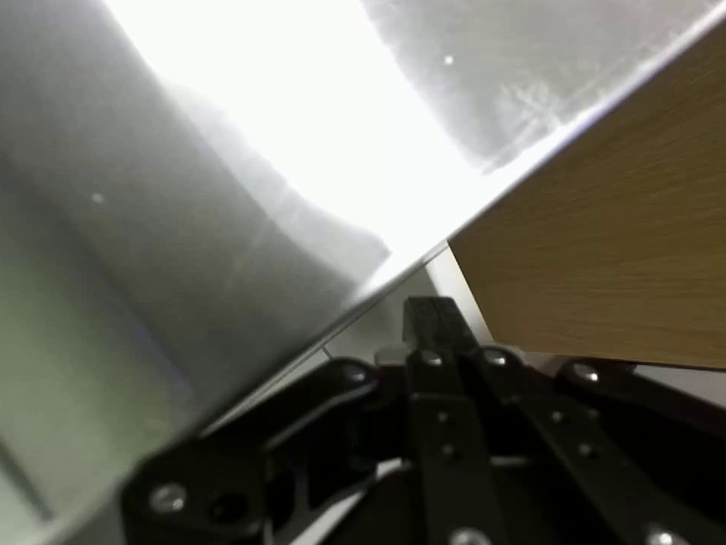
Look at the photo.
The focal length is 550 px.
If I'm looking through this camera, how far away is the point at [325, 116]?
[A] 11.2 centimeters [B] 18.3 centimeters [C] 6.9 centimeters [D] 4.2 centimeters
[A] 11.2 centimeters
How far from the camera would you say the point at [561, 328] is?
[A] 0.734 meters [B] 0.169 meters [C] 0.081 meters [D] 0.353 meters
[A] 0.734 meters
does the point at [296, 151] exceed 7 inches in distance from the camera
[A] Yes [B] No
[B] No
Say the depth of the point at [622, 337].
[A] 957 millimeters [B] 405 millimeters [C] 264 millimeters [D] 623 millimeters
[D] 623 millimeters
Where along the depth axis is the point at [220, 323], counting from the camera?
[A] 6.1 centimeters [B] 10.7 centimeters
[B] 10.7 centimeters
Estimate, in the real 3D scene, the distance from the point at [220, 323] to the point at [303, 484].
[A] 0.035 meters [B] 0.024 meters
[A] 0.035 meters
